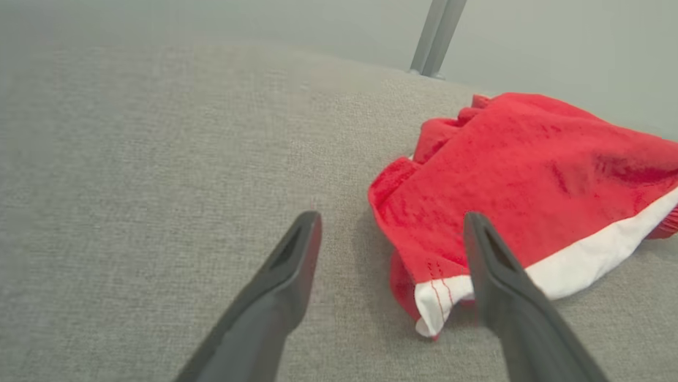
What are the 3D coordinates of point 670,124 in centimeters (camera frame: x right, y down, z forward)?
(91.6, -19.0, 86.6)

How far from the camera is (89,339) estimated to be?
14.9 cm

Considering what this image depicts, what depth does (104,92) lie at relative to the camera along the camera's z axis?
26.0 cm

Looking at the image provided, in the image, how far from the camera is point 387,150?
0.273 metres

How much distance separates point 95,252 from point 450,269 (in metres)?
0.164

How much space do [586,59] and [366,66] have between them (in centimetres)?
63.5

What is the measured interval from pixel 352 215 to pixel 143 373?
0.127 metres

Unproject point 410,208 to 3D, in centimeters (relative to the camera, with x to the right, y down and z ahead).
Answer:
(4.0, 1.0, 19.3)

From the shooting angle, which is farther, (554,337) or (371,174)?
(371,174)

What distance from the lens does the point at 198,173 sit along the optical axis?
0.220 meters

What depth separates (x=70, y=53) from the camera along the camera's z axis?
0.957ft

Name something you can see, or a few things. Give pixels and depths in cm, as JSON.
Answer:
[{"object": "garment", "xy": [535, 186], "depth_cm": 19.2}]

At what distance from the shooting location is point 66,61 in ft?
0.925

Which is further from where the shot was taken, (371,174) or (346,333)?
(371,174)

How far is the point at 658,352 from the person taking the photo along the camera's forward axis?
0.615 ft

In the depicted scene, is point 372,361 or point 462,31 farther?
point 462,31

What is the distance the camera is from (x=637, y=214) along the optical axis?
0.667 feet

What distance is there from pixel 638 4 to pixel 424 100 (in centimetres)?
67.7
